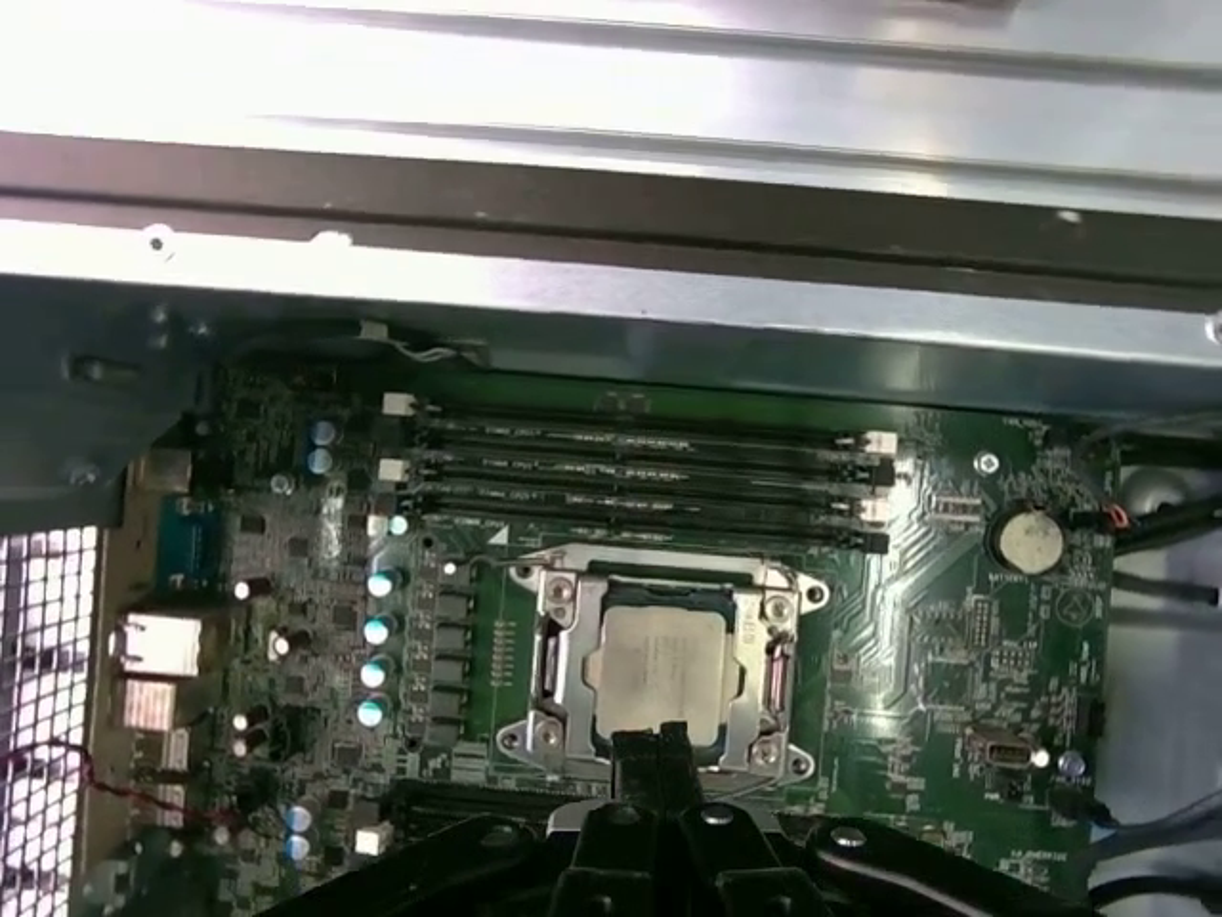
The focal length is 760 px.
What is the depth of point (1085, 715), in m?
0.24
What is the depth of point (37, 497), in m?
0.18
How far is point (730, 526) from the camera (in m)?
0.24
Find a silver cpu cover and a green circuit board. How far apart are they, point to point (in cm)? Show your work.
Silver cpu cover: at (652, 640), depth ≈ 23.7 cm
Green circuit board: at (936, 640), depth ≈ 24.4 cm
Difference across the image ≈ 9.2 cm
Depth difference = 24.4 − 23.7 = 0.7 cm
Straight-line distance = √(difference across the image² + depth difference²) = √(9.2² + 0.7²) = 9.2 cm
